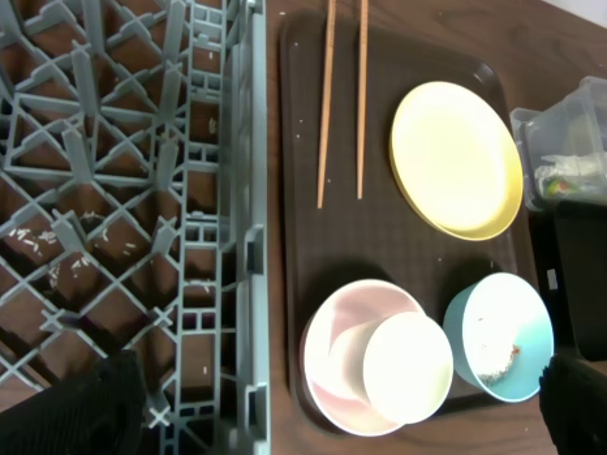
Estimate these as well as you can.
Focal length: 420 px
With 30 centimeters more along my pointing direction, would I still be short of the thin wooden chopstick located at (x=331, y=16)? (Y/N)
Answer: Y
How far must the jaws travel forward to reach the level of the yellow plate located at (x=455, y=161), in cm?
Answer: The approach-axis offset between the TCP and the yellow plate located at (x=455, y=161) is 40.0 centimeters.
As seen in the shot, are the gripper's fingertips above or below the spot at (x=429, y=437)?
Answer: The gripper's fingertips appear above the spot at (x=429, y=437) in the shot.
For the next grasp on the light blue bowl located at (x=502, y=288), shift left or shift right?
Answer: The lateral correction needed for the light blue bowl located at (x=502, y=288) is to the right.
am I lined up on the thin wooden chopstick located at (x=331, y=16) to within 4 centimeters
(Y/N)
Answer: N
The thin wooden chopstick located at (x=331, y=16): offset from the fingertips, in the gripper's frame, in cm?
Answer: The fingertips will meet the thin wooden chopstick located at (x=331, y=16) after a gripper-frame move of 1.4 centimeters to the left, 7.4 centimeters up and 43.0 centimeters forward.
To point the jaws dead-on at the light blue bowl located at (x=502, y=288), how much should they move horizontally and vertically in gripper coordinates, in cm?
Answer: The in-plane displacement from the gripper axis to the light blue bowl located at (x=502, y=288) amounts to 16.1 centimeters to the right and 17.6 centimeters down.
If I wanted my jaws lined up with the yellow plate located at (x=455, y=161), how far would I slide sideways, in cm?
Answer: With respect to the gripper tips, the lateral displacement of the yellow plate located at (x=455, y=161) is 12.7 centimeters to the right.
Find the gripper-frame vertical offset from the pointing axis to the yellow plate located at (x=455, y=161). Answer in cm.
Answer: In the gripper's frame, the vertical correction needed to align with the yellow plate located at (x=455, y=161) is 7.6 centimeters down.
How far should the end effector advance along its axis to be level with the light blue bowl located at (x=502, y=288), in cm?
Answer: Along where the gripper points, the separation between its tips and the light blue bowl located at (x=502, y=288) is 28.8 centimeters.
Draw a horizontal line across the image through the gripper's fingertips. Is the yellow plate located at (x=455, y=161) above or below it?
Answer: In the image, the yellow plate located at (x=455, y=161) is above the gripper's fingertips.
